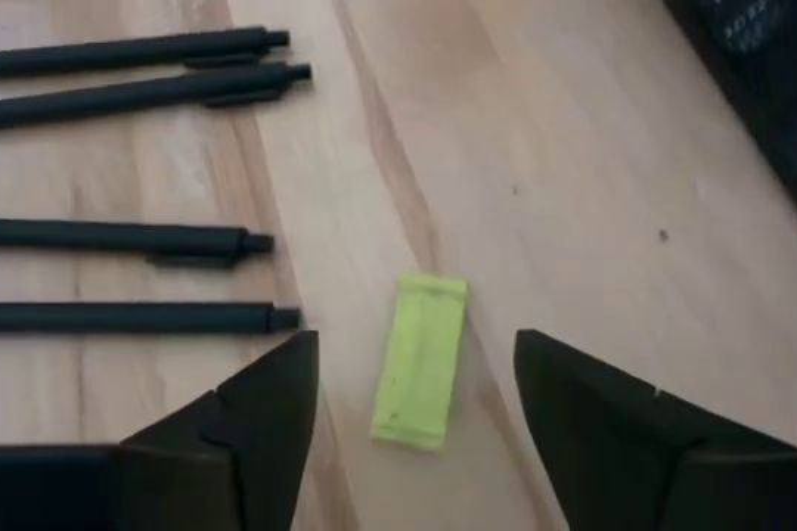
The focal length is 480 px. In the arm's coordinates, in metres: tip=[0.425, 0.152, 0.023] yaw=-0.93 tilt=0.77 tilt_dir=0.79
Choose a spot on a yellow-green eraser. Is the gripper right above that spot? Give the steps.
Yellow-green eraser: pixel (415, 390)
Spot straight below the gripper: (422, 372)
Error right in the picture ≈ -0.002 m
Error up in the picture ≈ -0.006 m
Picture right, in the arm's axes = (cos(yaw), sin(yaw)) = (cos(-0.93), sin(-0.93)) = (0.598, -0.802)
Picture up, in the arm's axes = (-sin(yaw), cos(yaw)) = (0.802, 0.598)
Move = error right · picture right + error up · picture up = -0.002 · (0.598, -0.802) + (-0.006) · (0.802, 0.598) = (-0.006, -0.002) m
New position = tip + move = (0.425, 0.152) + (-0.006, -0.002) = (0.419, 0.150) m
Length of the move = √((-0.006)² + (-0.002)²) = 0.006 m
Lined up (within 0.02 m)? 0.006 < 0.02, so yes
